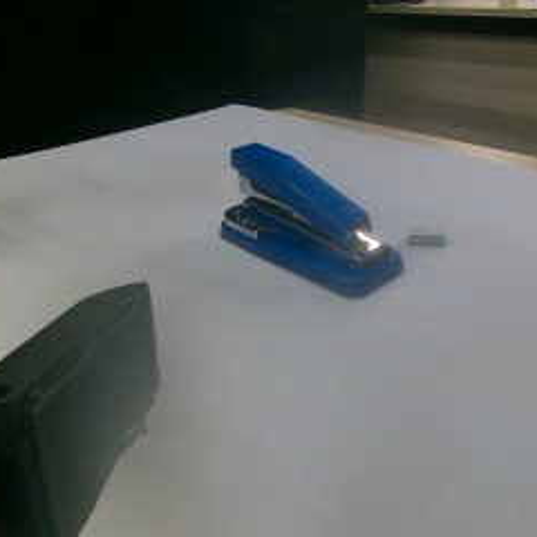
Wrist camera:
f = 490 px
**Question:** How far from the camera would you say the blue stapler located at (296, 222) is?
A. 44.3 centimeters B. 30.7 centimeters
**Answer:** B.

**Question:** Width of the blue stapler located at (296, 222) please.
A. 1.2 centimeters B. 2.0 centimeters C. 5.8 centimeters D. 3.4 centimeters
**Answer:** C.

